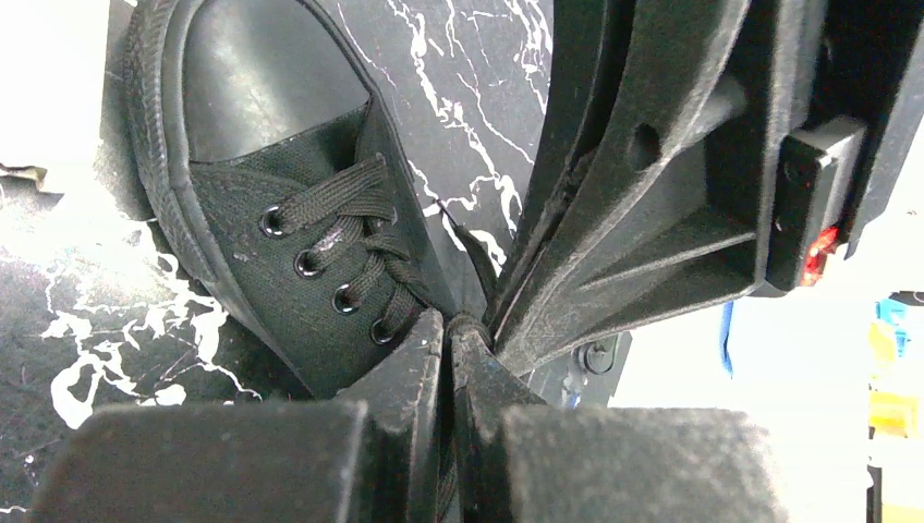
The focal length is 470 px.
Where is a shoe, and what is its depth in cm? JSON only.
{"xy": [274, 171], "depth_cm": 13.0}
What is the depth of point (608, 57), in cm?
10.0
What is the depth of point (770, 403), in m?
0.945
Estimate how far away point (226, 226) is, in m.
0.129
